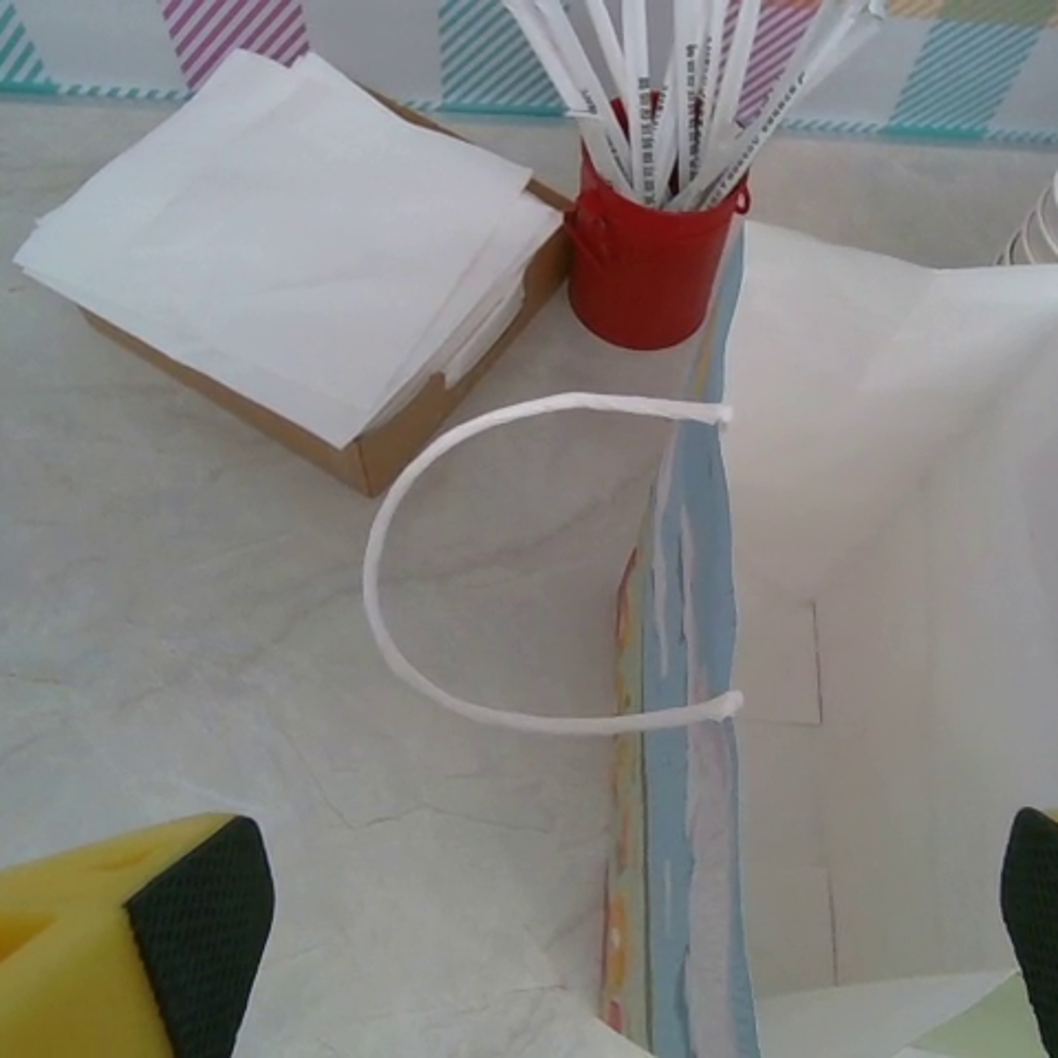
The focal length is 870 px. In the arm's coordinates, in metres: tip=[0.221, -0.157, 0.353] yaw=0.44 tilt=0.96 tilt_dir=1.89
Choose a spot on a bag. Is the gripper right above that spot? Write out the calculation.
Bag: at (909, 552)
Where the gripper would land: (501, 963)
Offset right in the image ≈ 0.152 m
Offset up in the image ≈ 0.149 m
Image right, in the arm's axes = (cos(yaw), sin(yaw)) = (cos(0.44), sin(0.44)) = (0.905, 0.426)
Image up, in the arm's axes = (-sin(yaw), cos(yaw)) = (-0.426, 0.905)
Move = offset right * image right + offset up * image up = 0.152 * (0.905, 0.426) + 0.149 * (-0.426, 0.905) = (0.074, 0.200) m
Goal = tip + move = (0.221, -0.157) + (0.074, 0.200) = (0.295, 0.043) m
Length of the move = sqrt(0.074^2 + 0.200^2) = 0.213 m
Lined up (within 0.02 m)? 0.213 >= 0.02, so no
